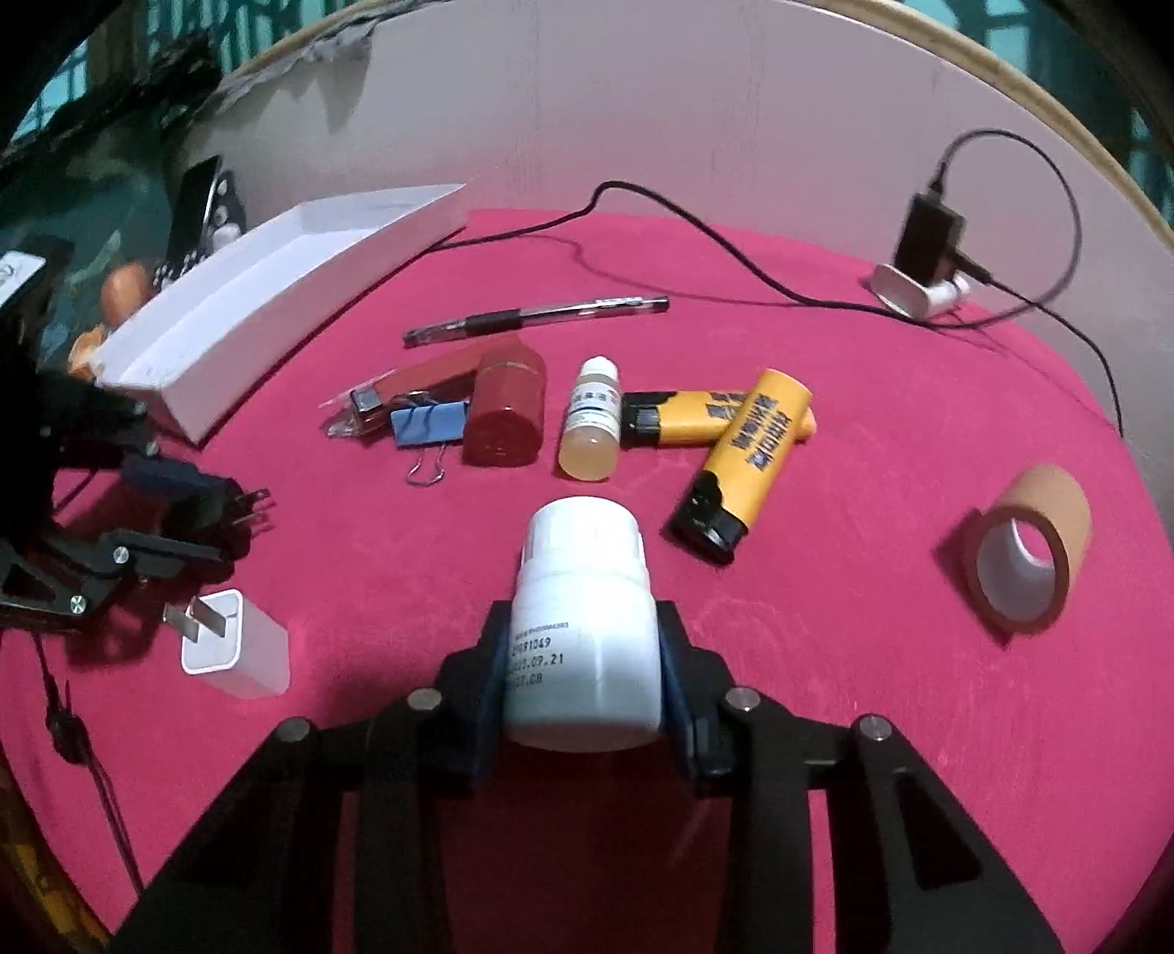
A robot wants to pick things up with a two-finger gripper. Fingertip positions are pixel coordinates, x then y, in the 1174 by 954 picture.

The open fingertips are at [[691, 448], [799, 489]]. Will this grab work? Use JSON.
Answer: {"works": true}

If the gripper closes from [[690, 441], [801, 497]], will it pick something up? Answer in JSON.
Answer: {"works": true}

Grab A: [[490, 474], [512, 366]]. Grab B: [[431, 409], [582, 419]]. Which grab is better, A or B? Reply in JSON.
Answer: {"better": "A", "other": "blocked"}

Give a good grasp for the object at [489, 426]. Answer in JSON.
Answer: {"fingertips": [[448, 496], [558, 358]]}

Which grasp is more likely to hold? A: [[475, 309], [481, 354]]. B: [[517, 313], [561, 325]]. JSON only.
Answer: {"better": "A", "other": "slips"}

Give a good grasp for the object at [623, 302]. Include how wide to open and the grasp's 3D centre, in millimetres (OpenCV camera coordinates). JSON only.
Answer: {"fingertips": [[497, 307], [500, 349]], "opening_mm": 47, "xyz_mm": [-45, -90, 227]}

